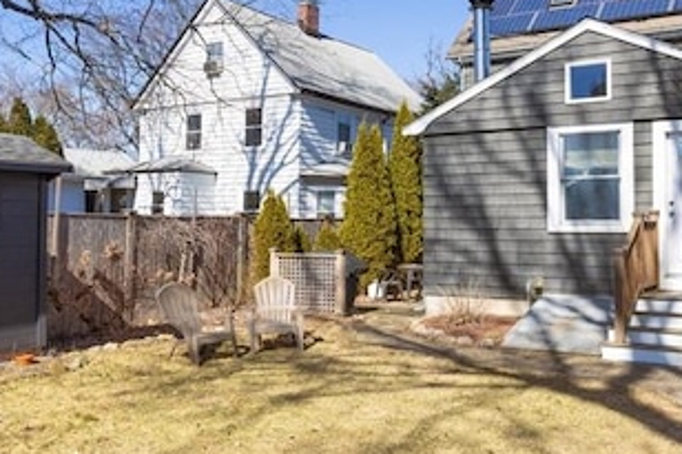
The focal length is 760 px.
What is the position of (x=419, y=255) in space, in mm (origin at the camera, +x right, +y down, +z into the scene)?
(1600, 580, 15554)

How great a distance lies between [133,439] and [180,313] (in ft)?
10.3

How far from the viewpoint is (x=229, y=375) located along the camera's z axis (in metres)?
7.91

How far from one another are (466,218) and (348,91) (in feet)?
43.4

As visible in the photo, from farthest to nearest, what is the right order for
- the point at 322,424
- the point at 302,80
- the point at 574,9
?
the point at 302,80 → the point at 574,9 → the point at 322,424

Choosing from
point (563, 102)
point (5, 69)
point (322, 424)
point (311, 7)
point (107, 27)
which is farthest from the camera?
point (5, 69)

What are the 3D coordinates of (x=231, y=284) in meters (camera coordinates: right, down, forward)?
(-2.12, 1.11, 14.77)

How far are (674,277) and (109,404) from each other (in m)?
7.18

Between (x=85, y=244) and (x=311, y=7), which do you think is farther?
(x=311, y=7)

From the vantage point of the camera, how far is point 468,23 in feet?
55.6

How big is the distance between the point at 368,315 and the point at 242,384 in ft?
16.8

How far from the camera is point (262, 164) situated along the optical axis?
22.6 meters

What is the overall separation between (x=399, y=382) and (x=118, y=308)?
17.2 ft

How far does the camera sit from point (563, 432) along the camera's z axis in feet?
19.0

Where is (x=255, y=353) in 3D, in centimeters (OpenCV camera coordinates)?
(-100, 148, 897)

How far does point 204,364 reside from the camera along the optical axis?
8.47m

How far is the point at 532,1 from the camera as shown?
17.5 m

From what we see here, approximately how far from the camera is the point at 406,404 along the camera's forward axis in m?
6.65

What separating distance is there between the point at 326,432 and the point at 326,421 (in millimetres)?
301

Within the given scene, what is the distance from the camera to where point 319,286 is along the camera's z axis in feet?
41.8

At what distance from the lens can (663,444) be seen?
5.60m

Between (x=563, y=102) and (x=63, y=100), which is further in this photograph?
(x=63, y=100)

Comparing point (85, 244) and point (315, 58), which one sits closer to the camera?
point (85, 244)
